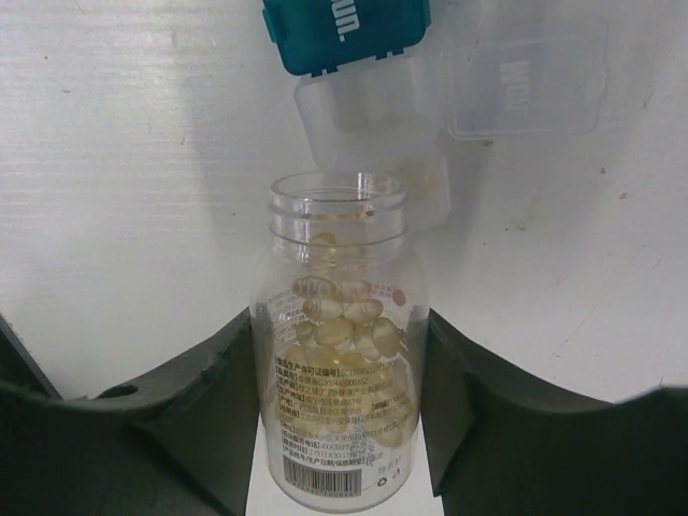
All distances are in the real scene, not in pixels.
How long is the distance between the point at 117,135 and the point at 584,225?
0.598 feet

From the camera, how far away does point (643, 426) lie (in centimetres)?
4.0

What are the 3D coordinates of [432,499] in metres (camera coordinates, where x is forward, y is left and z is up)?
(0.326, -0.068, -0.187)

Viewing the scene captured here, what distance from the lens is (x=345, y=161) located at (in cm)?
15.2

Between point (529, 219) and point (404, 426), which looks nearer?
point (404, 426)

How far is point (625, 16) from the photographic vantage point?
12.5 centimetres

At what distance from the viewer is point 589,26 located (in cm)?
12.7

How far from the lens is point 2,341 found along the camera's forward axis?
0.698ft

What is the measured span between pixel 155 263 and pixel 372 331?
115 mm

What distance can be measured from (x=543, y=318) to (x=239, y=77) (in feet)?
0.57

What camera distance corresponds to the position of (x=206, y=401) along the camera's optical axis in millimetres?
79

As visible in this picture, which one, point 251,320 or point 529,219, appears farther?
point 529,219

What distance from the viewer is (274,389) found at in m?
0.12

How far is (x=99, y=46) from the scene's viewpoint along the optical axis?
0.13 meters

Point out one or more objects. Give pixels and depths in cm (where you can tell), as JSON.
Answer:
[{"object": "clear container", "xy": [371, 118]}, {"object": "clear open vial", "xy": [339, 430]}, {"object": "blue container", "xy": [344, 32], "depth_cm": 10.6}]

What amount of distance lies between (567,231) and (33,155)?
0.678 ft

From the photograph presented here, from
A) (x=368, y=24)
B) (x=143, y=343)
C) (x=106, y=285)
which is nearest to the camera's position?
(x=368, y=24)

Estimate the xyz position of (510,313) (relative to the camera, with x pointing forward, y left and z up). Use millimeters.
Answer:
(202, -80, -25)
